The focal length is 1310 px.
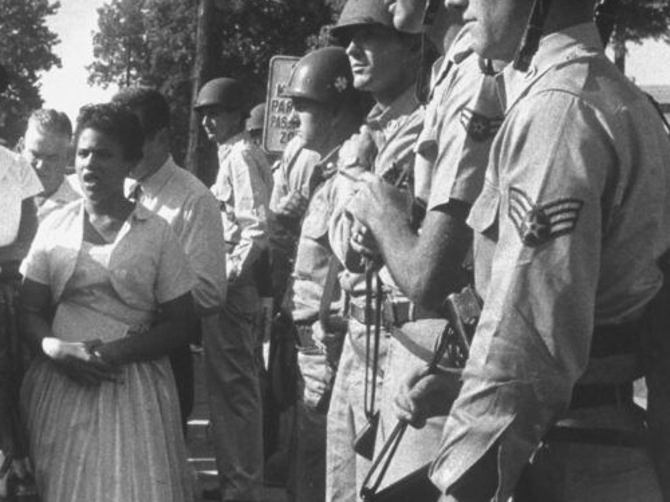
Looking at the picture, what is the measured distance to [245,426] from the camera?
754 cm

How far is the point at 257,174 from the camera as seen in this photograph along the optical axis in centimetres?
890

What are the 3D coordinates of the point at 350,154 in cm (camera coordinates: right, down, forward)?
(5, -34, 470)

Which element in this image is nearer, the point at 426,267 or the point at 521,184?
the point at 521,184

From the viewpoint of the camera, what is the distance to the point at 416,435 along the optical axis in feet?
9.88

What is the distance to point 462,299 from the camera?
9.00 ft

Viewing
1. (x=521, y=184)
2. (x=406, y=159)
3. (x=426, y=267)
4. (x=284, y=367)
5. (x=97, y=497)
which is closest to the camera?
(x=521, y=184)

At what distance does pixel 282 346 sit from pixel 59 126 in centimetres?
250

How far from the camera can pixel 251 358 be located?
771 cm

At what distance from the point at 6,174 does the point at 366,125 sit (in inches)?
84.9

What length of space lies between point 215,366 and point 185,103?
134ft

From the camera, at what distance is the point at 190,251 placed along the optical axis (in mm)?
6039

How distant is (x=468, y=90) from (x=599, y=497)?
38.0 inches

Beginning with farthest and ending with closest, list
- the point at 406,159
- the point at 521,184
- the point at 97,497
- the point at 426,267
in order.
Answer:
the point at 97,497 > the point at 406,159 > the point at 426,267 > the point at 521,184

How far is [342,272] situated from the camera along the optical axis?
4.52 m

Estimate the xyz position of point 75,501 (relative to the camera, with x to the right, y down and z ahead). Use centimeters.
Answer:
(-98, 95, 489)

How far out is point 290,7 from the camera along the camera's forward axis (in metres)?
46.5

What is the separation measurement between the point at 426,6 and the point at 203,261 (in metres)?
2.62

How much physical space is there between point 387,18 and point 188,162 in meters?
9.76

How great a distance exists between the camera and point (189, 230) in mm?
6222

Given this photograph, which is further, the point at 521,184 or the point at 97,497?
the point at 97,497

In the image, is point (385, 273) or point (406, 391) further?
point (385, 273)

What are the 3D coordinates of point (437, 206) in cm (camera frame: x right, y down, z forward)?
(22, -10, 286)
